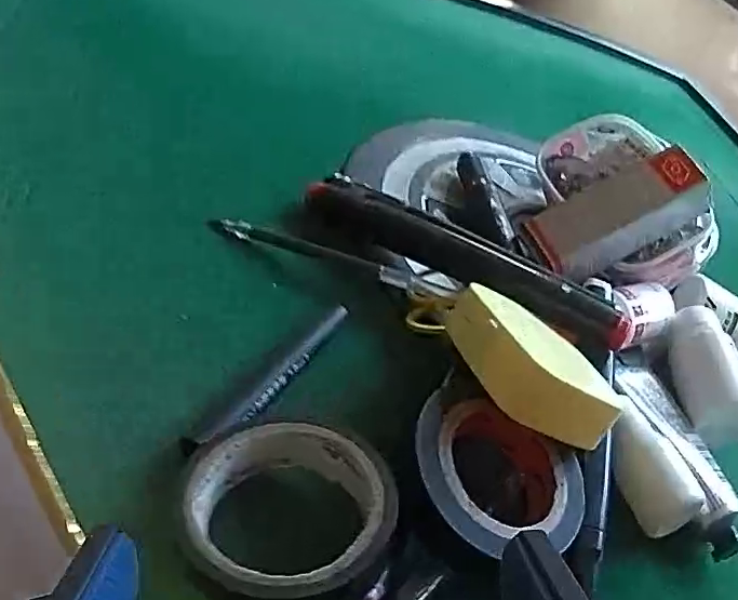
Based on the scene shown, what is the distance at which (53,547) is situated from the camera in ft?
0.447

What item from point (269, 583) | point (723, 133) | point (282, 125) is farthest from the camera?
point (723, 133)

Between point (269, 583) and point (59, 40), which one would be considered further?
point (59, 40)

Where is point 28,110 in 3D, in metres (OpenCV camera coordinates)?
(-0.166, -0.098, 0.293)

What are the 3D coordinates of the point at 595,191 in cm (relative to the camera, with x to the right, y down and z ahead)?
(10.3, -5.1, 29.1)

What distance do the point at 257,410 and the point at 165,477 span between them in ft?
0.120

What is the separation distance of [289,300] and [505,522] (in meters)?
0.116

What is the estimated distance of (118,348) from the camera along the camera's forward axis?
0.212 meters

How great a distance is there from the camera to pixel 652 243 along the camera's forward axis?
0.296 meters

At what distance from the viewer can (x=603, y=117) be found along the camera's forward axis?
348 mm

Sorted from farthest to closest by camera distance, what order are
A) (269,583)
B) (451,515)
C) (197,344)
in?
(197,344), (451,515), (269,583)

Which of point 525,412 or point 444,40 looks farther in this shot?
point 444,40

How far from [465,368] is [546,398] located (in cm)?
3.6

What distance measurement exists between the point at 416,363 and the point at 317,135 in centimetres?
15.5

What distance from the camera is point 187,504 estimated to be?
165 millimetres

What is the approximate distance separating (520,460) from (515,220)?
0.517ft

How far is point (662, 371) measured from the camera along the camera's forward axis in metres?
0.288

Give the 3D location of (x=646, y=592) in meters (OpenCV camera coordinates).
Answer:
(0.101, 0.101, 0.208)

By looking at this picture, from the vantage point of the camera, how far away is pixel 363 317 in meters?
0.259

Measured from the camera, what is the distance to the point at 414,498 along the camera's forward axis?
0.185 m

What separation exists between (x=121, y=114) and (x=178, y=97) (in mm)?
38

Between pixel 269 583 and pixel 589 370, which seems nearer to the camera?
pixel 269 583

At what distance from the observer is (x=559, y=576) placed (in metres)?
0.093
